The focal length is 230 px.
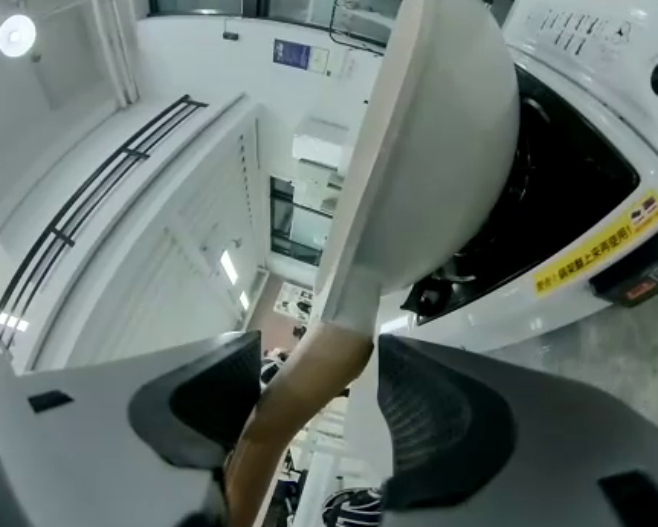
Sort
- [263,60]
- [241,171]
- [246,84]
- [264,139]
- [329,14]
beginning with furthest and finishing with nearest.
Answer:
[241,171] → [264,139] → [246,84] → [263,60] → [329,14]

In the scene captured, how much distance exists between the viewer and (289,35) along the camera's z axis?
1.737m

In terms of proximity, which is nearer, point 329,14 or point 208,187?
point 329,14

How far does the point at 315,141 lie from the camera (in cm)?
256.5

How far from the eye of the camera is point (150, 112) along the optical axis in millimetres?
2452

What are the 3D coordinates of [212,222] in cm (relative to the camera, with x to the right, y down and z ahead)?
(-177.6, -59.5, 324.6)

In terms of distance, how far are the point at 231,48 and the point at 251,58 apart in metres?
0.299

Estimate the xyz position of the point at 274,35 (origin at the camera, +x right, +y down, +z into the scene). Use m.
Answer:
(-0.591, -2.464, 1.754)

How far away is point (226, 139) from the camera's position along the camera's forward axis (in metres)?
2.238

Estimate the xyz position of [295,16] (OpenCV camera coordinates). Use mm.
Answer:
(-360, -2774, 1710)

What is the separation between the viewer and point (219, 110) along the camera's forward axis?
2.214 meters

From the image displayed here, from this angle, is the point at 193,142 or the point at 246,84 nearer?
the point at 193,142

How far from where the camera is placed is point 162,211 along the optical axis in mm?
1718

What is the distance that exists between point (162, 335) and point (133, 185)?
217.9cm

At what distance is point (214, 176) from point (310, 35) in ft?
7.077

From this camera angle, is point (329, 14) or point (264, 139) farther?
point (264, 139)

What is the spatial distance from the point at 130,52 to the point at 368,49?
3642 mm

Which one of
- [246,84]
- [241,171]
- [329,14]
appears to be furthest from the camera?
[241,171]

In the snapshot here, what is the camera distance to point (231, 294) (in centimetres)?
462.8

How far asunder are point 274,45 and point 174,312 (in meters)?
3.729

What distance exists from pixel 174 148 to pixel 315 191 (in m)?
1.921

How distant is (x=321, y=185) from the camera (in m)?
3.061

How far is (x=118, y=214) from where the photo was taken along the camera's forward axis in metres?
1.494
